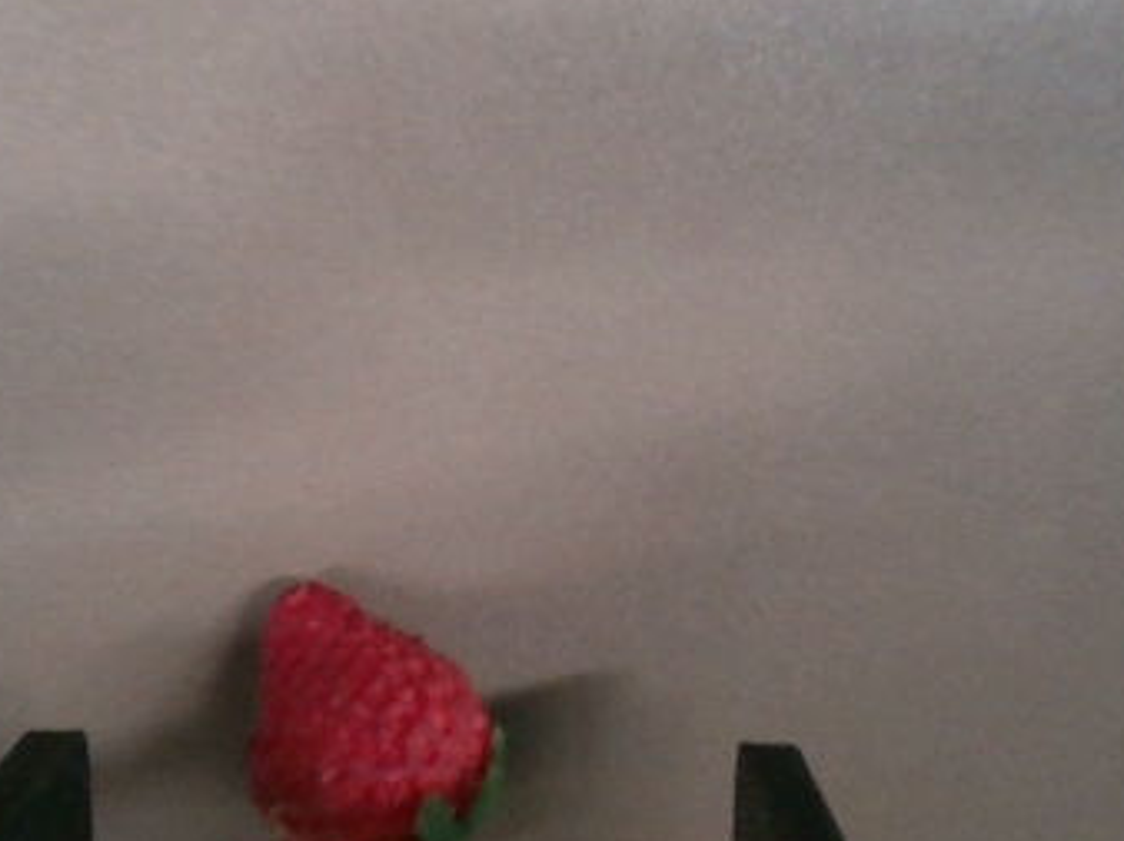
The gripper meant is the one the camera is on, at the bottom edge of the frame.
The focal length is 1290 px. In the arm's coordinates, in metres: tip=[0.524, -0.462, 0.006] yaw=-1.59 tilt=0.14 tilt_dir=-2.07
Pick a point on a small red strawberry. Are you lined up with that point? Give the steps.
Small red strawberry: pixel (374, 742)
Spot straight below the gripper: (411, 830)
Offset right in the image ≈ -0.004 m
Offset up in the image ≈ 0.019 m
Image right, in the arm's axes = (cos(yaw), sin(yaw)) = (cos(-1.59), sin(-1.59)) = (-0.019, -1.000)
Image up, in the arm's axes = (-sin(yaw), cos(yaw)) = (1.000, -0.019)
Move = offset right * image right + offset up * image up = -0.004 * (-0.019, -1.000) + 0.019 * (1.000, -0.019) = (0.019, 0.004) m
Target = tip + move = (0.524, -0.462) + (0.019, 0.004) = (0.543, -0.458) m
Length of the move = sqrt(0.019^2 + 0.004^2) = 0.019 m
Lined up (within 0.02 m)? 0.019 < 0.02, so yes
